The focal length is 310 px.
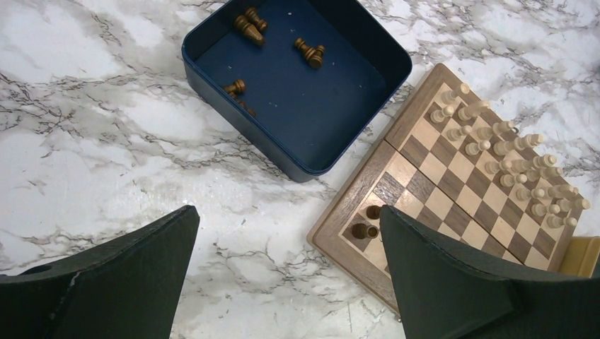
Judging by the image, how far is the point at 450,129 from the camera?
0.38 meters

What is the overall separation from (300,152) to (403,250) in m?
0.24

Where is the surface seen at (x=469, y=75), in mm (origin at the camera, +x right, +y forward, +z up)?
(240, 438, 141)

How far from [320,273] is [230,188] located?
0.439ft

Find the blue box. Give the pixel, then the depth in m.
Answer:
(332, 106), 0.369 m

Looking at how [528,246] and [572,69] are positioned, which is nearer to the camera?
[528,246]

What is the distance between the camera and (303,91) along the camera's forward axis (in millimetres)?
362

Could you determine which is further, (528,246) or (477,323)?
(528,246)

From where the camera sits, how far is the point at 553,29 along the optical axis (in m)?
0.50

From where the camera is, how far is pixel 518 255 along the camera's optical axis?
37.7 cm

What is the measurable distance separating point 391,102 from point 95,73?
0.34m

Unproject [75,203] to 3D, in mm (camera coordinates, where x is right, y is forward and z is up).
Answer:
(-213, 284, -29)

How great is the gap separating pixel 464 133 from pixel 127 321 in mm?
373

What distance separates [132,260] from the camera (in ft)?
0.30

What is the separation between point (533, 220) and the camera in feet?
1.29

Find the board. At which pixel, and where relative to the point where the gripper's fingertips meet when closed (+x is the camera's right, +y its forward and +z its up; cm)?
(463, 180), offset (20.4, 22.4, 1.0)

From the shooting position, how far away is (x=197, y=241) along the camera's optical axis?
1.007 ft

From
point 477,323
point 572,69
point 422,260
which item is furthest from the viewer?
point 572,69

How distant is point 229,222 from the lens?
318mm
